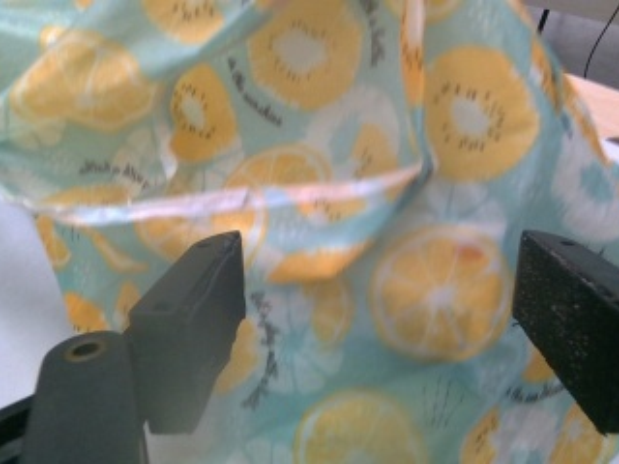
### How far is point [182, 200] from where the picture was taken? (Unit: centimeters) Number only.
15.5

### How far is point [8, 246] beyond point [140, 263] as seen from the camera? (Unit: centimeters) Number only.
18.5

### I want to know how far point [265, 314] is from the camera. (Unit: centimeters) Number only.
16.5

